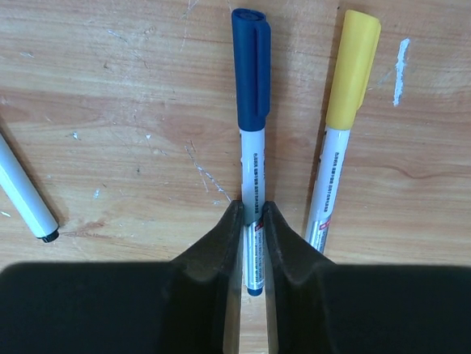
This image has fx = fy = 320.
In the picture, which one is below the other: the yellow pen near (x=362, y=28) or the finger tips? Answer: the finger tips
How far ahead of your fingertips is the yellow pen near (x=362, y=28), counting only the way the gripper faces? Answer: ~0.8 inches
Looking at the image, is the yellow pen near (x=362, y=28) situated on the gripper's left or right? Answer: right
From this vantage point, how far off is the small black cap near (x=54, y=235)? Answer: ~5.8 inches
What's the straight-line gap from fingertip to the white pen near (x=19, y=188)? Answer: ~3.8 inches
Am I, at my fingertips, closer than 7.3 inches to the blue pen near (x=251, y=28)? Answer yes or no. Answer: yes
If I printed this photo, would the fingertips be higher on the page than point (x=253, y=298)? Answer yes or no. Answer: yes
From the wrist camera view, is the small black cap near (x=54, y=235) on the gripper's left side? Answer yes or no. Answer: yes
